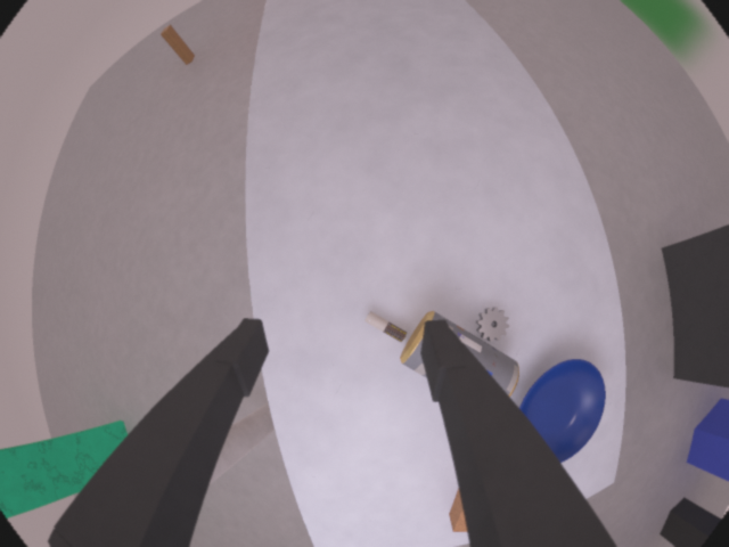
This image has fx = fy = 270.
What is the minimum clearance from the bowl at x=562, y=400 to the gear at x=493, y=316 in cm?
6.8 cm
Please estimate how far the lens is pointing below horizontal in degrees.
79°
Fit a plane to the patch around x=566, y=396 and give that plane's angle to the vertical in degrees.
90°
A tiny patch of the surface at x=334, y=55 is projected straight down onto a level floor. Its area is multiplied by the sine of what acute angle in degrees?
90°
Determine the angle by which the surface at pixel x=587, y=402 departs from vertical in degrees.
51°
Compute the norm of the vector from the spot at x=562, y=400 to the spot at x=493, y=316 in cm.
16.8 cm
